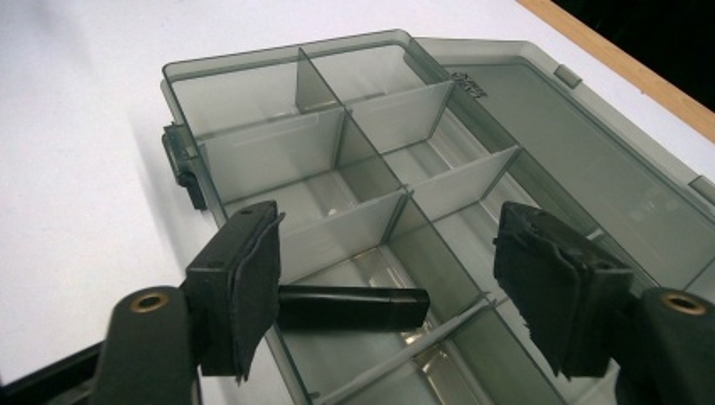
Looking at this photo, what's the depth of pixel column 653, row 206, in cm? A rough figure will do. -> 22cm
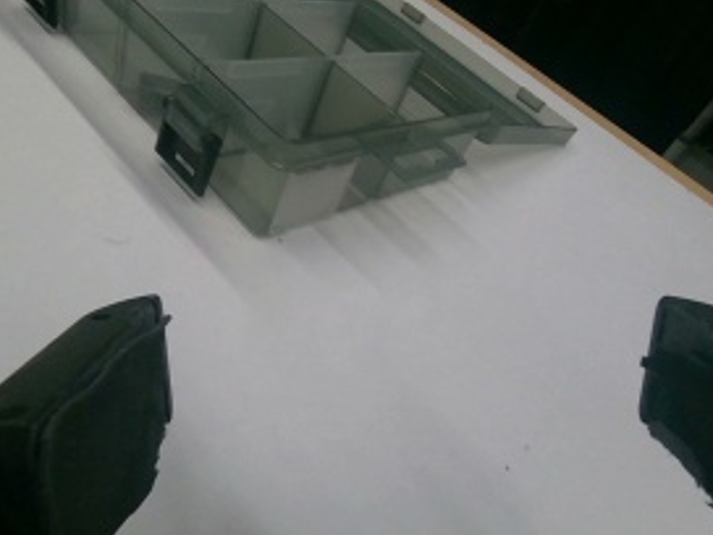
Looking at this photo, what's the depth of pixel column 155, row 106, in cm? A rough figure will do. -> 22cm
